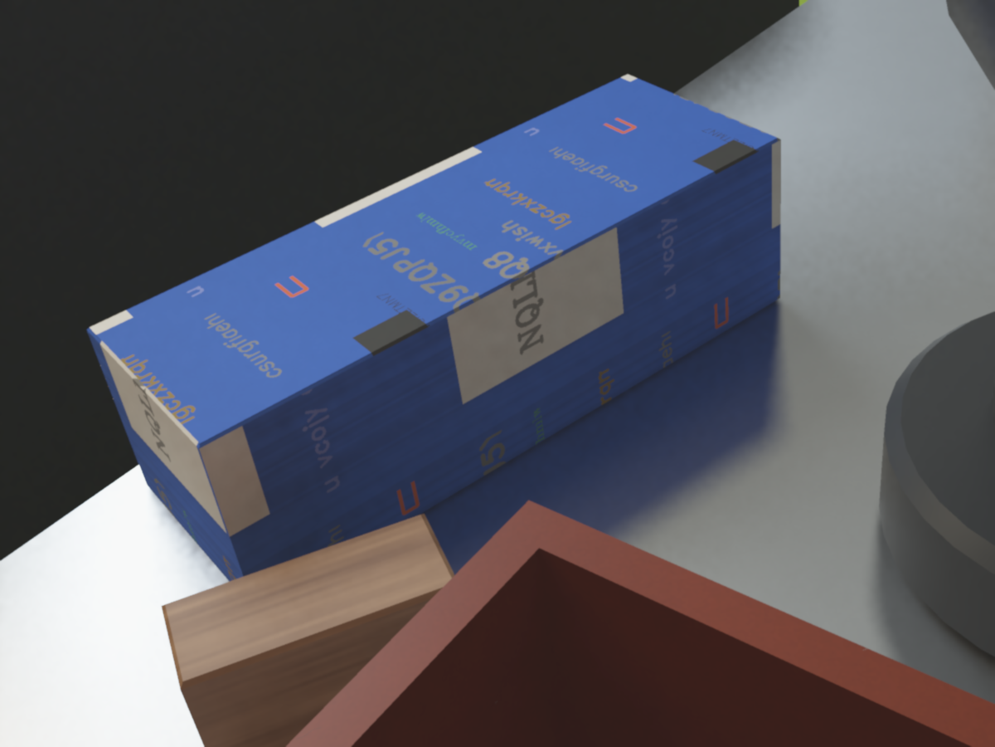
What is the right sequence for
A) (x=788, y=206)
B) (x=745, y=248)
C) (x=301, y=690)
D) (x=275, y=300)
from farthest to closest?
(x=788, y=206)
(x=745, y=248)
(x=275, y=300)
(x=301, y=690)

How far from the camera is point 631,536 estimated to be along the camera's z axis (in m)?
0.379

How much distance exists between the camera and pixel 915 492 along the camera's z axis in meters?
0.333

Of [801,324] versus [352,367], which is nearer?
[352,367]

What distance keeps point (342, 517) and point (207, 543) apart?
4.1cm

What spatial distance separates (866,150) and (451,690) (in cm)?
38.8

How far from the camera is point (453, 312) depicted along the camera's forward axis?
0.368 m

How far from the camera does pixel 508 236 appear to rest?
394 millimetres

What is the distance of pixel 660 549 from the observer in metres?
0.373

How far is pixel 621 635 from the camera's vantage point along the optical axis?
0.209 metres

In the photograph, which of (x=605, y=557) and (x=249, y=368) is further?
(x=249, y=368)

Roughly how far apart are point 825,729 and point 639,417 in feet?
0.762

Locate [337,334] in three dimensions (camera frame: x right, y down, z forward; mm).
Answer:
(-44, -11, 366)

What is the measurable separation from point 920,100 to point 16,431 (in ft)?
1.404

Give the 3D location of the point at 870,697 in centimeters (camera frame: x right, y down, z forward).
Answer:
(5.0, 4.4, 18.0)

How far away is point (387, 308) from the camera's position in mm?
373

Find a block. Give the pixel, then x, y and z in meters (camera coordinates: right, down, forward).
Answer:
(298, 632), at (-0.047, 0.061, 0.317)

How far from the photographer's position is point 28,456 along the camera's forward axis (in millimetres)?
627
